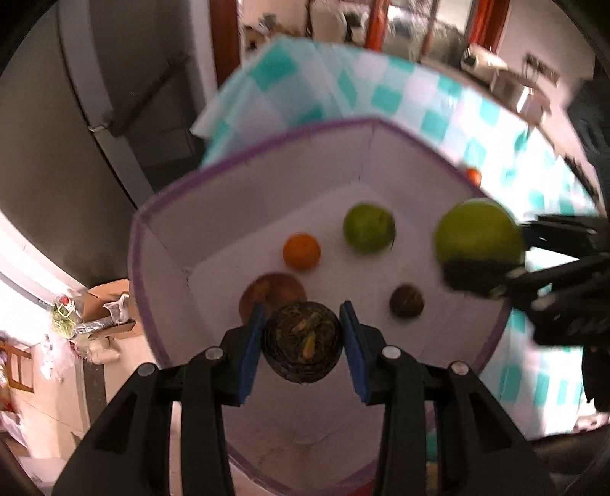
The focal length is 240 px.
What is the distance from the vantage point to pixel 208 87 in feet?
2.818

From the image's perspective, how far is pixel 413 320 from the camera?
25.1 centimetres

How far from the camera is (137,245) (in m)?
0.154

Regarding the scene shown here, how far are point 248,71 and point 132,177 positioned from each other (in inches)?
13.84

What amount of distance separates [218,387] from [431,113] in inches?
21.24

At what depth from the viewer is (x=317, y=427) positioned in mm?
187

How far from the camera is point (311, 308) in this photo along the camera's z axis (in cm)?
10.8

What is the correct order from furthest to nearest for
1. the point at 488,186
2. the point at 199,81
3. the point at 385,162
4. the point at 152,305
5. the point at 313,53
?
the point at 199,81
the point at 488,186
the point at 385,162
the point at 313,53
the point at 152,305

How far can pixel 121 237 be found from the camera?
0.527 metres

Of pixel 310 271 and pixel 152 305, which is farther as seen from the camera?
pixel 310 271

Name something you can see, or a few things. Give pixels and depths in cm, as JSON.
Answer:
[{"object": "orange fruit", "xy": [301, 252], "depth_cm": 25.0}, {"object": "brown fruit", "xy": [267, 294], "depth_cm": 20.0}, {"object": "large green fruit", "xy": [479, 239], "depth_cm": 11.0}, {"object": "small dark fruit", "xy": [407, 301], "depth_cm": 23.8}]

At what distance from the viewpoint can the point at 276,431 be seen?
0.182 m

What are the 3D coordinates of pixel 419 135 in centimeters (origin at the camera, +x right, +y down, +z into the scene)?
(23.6, -23.7, 39.7)

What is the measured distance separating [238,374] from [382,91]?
51.4 centimetres

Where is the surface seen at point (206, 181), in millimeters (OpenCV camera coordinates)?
(-89, -64, 195)

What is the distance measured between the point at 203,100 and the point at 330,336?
3.970 ft

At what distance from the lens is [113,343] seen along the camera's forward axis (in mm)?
765
